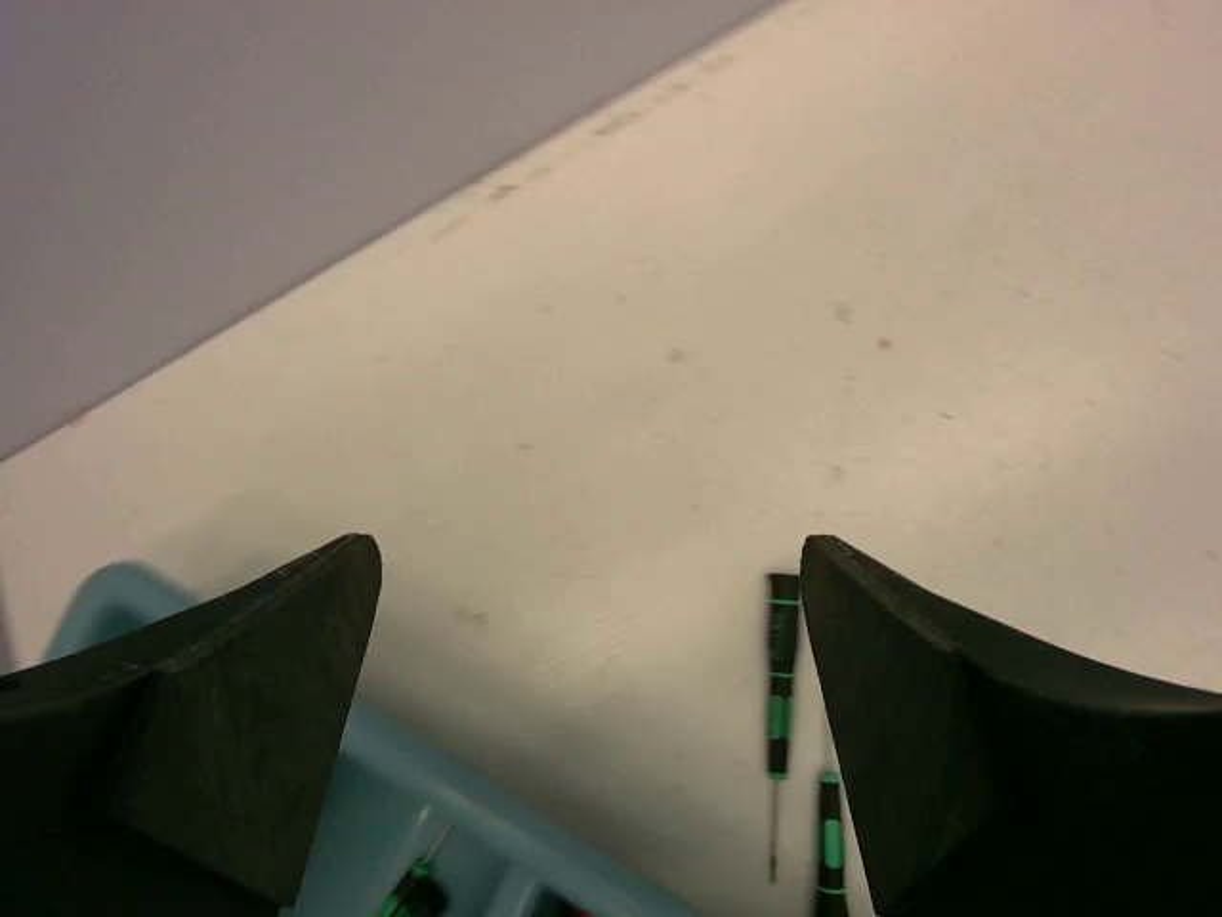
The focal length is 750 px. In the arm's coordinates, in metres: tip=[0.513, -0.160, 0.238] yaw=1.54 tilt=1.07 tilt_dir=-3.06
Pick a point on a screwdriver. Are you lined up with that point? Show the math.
Screwdriver: at (783, 583)
Going straight down, the gripper lands at: (707, 580)
Offset right in the picture ≈ 0.037 m
Offset up in the picture ≈ -0.002 m
Picture right, in the arm's axes = (cos(yaw), sin(yaw)) = (cos(1.54), sin(1.54)) = (0.031, 1.000)
Picture up, in the arm's axes = (-sin(yaw), cos(yaw)) = (-1.000, 0.031)
Move = offset right × picture right + offset up × picture up = 0.037 × (0.031, 1.000) + (-0.002) × (-1.000, 0.031) = (0.003, 0.037) m
Goal = tip + move = (0.513, -0.160) + (0.003, 0.037) = (0.516, -0.123) m
Length of the move = √(0.003² + 0.037²) = 0.037 m
Lined up (within 0.02 m)? 0.037 ≥ 0.02, so no
